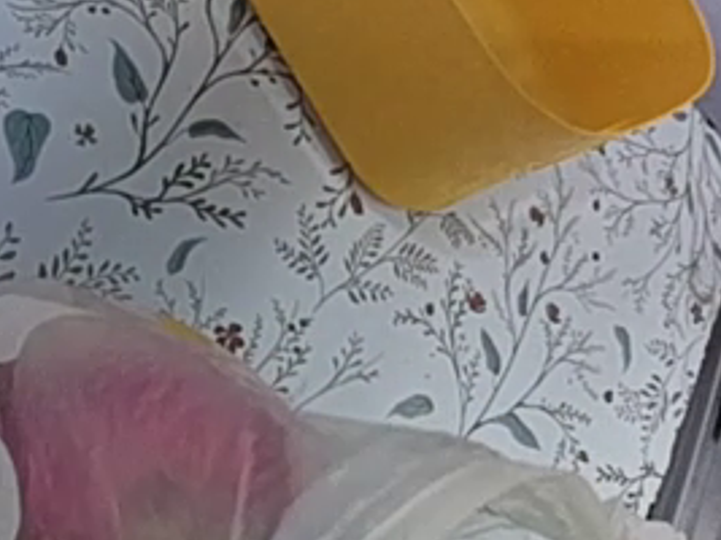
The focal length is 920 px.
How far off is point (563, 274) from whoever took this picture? 509mm
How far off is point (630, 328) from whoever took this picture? 530mm
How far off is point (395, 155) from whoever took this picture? 408mm
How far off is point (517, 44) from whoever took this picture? 548mm
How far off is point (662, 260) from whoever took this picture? 576mm
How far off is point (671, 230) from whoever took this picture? 593mm
